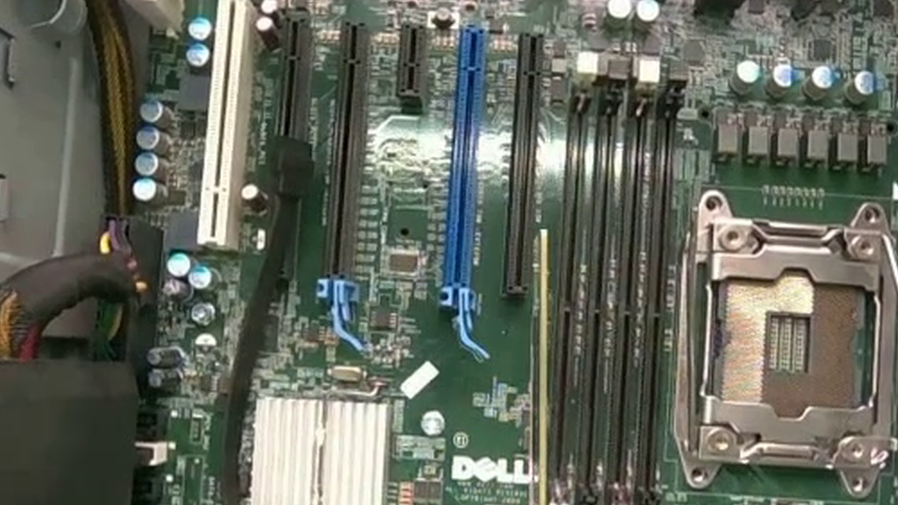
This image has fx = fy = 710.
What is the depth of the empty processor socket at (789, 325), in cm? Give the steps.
Actual span ≈ 8.3 cm
Edges: (782, 465), (795, 224)
Span in pixels = √((795 − 782)² + (465 − 224)²) = 241 px
Distance = focal length × actual span ÷ span in pixels = 710 × 8.3 ÷ 241 = 24.5 cm
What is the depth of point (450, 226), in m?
0.237
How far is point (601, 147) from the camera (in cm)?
24.5
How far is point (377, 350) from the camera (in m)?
0.246
